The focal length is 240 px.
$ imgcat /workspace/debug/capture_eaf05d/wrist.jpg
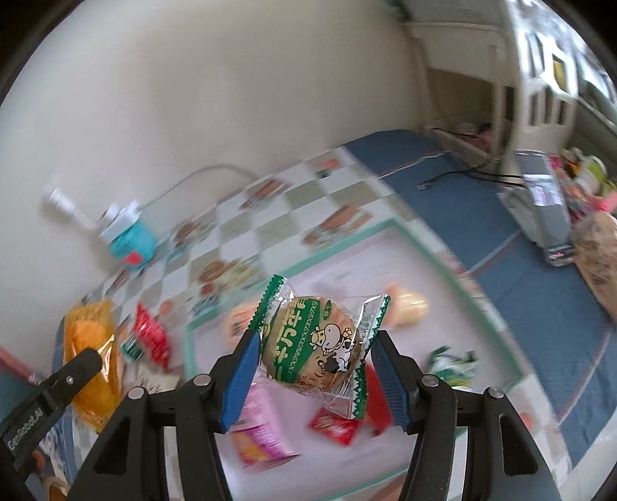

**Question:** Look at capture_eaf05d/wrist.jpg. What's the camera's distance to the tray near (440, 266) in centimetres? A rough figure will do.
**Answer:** In camera coordinates, the tray near (440, 266) has a depth of 22 cm.

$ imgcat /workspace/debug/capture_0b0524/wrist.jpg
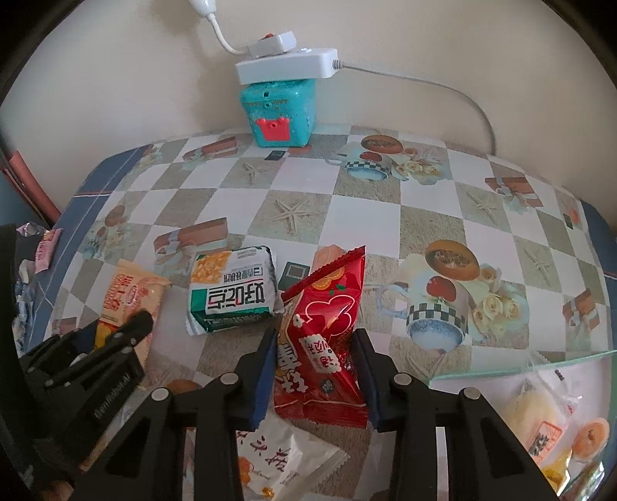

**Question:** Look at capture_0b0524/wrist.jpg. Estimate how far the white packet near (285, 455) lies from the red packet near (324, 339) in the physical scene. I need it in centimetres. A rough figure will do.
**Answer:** As the crow flies, the red packet near (324, 339) to the white packet near (285, 455) is 8 cm.

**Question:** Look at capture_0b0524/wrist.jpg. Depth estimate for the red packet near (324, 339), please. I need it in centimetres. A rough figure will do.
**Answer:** The red packet near (324, 339) has a depth from the camera of 10 cm.

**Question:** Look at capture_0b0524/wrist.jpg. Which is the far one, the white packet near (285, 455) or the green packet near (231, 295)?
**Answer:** For the white packet near (285, 455) versus the green packet near (231, 295), the deeper object is the green packet.

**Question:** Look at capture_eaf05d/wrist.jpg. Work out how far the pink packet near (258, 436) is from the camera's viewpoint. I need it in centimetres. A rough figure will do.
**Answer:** The range from the camera to the pink packet near (258, 436) is 16 cm.

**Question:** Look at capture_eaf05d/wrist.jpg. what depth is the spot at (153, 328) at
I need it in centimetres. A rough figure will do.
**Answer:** The z-distance from the camera to the spot at (153, 328) is 26 cm.

